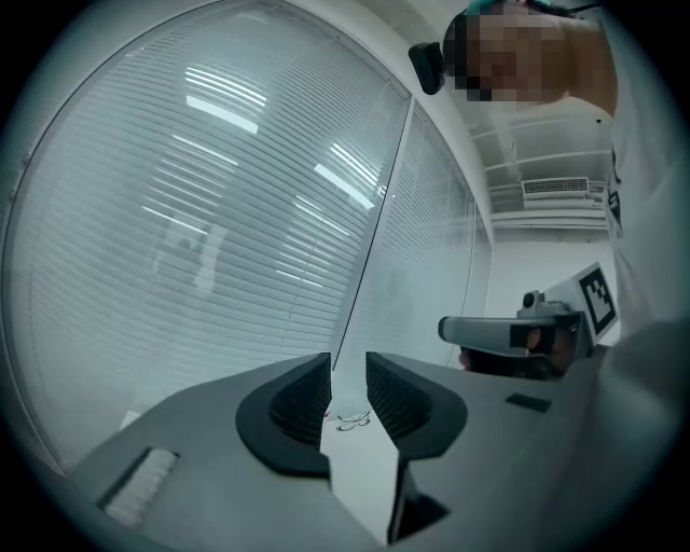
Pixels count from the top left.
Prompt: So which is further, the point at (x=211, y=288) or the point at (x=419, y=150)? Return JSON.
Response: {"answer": "point at (x=419, y=150)"}

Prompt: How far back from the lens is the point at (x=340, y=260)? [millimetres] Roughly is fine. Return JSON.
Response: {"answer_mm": 448}

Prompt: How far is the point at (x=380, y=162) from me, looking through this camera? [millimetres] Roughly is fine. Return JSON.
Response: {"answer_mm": 510}

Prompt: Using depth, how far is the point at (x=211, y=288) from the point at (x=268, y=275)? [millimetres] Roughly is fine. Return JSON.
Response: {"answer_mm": 122}

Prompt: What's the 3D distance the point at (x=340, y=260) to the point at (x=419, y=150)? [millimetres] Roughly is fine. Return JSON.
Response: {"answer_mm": 750}

